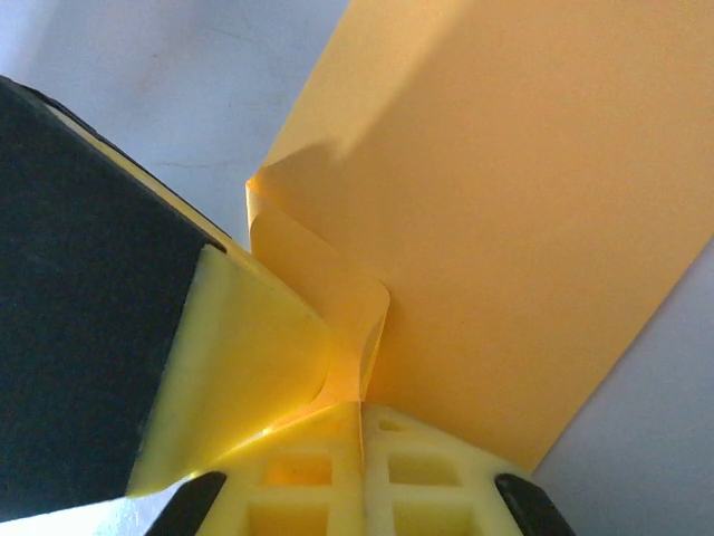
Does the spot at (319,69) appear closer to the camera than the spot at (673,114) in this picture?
no
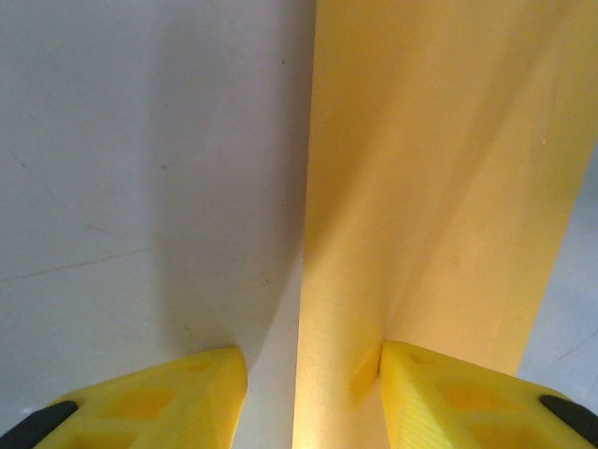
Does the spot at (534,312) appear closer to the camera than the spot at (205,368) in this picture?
no
